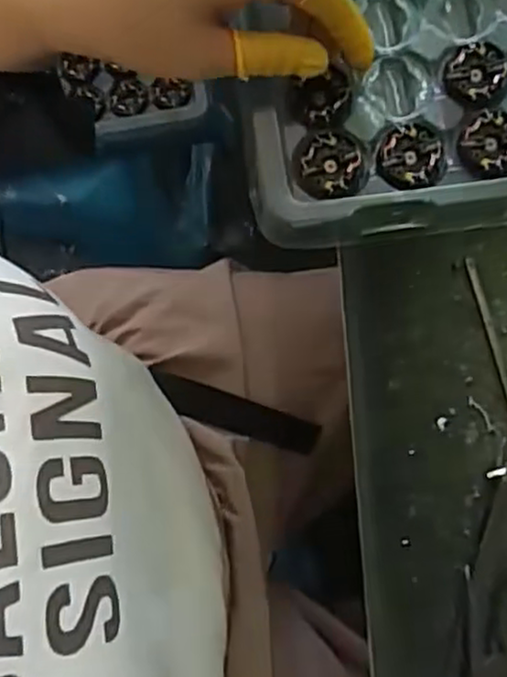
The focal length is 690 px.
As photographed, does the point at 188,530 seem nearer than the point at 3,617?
No

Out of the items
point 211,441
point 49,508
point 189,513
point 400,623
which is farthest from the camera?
point 211,441

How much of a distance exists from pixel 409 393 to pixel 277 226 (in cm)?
10.0

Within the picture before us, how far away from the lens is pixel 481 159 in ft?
1.043

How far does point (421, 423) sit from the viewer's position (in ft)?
1.046

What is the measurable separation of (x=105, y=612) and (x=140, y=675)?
32 millimetres

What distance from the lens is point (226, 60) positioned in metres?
0.291

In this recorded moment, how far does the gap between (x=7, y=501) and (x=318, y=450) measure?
33.3 cm

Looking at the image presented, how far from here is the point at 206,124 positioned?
0.603 metres

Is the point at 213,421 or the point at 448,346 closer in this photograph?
the point at 448,346

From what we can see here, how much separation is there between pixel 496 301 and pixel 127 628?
21.1 cm

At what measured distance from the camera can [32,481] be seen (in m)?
0.235

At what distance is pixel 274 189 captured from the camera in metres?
0.313

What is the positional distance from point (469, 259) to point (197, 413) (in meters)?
0.233

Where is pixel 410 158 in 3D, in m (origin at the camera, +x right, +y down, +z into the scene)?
(0.076, -0.087, 0.321)

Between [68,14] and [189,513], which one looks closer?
[68,14]

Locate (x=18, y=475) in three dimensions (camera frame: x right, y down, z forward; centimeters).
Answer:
(-7.3, 4.3, 23.2)

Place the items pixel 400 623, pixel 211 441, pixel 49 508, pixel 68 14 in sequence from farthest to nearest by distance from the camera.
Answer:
1. pixel 211 441
2. pixel 400 623
3. pixel 68 14
4. pixel 49 508

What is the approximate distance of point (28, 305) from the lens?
26.1 centimetres

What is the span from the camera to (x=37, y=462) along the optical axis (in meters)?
0.238

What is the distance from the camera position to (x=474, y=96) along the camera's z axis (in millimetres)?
322

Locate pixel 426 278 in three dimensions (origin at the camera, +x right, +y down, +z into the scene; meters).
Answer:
(0.084, -0.030, 0.323)

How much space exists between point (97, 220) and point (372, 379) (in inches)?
17.04
